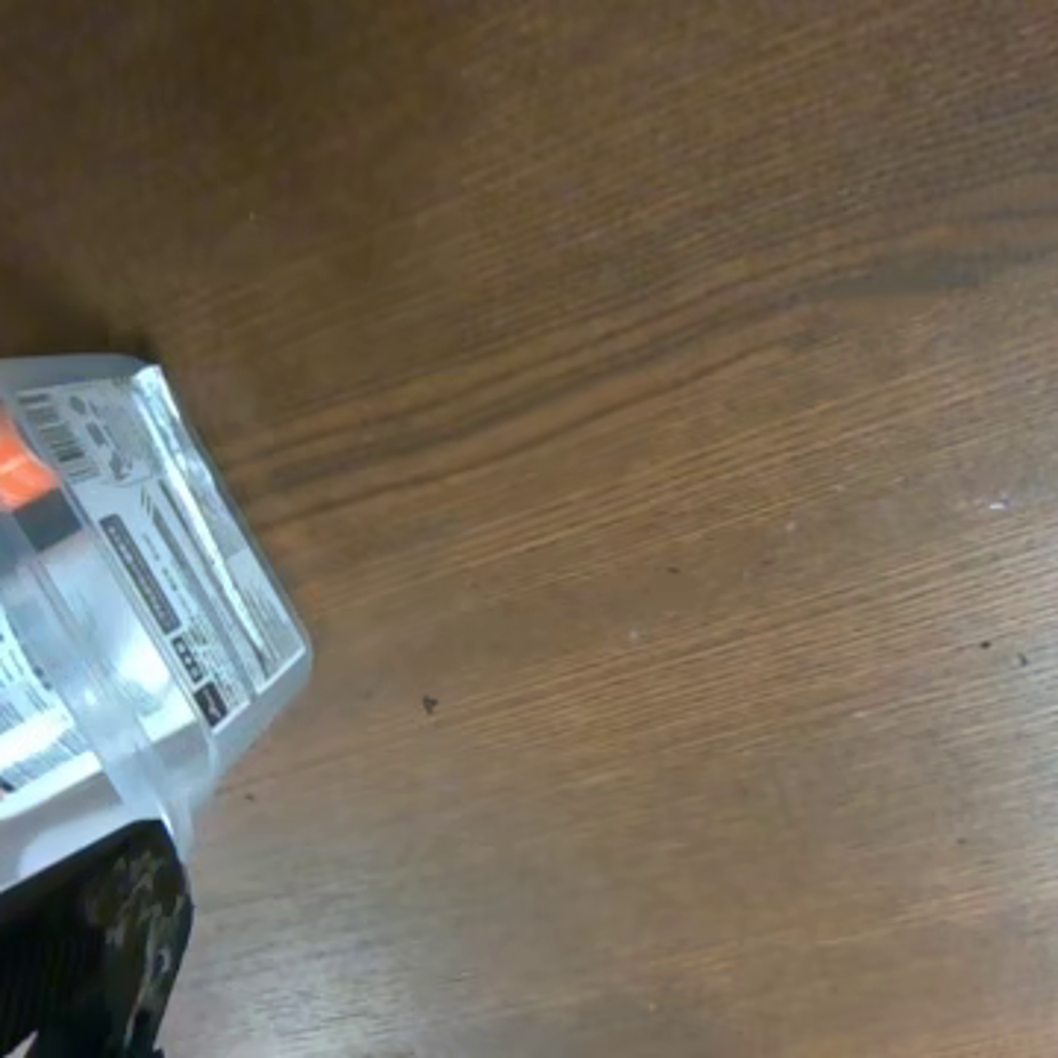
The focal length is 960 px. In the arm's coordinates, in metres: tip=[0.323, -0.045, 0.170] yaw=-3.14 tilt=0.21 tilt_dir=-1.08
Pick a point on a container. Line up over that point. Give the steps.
Container: pixel (151, 559)
Going straight down, the gripper lands at: (709, 498)
Gap right in the image ≈ -0.133 m
Gap up in the image ≈ -0.007 m
Image right, in the arm's axes = (cos(yaw), sin(yaw)) = (cos(-3.14), sin(-3.14)) = (-1.000, -0.002)
Image up, in the arm's axes = (-sin(yaw), cos(yaw)) = (0.002, -1.000)
Move = gap right * image right + gap up * image up = -0.133 * (-1.000, -0.002) + (-0.007) * (0.002, -1.000) = (0.133, 0.007) m
Goal = tip + move = (0.323, -0.045) + (0.133, 0.007) = (0.456, -0.038) m
Length of the move = sqrt(0.133^2 + 0.007^2) = 0.133 m
Lined up before the move (within 0.02 m)? 0.133 >= 0.02, so no
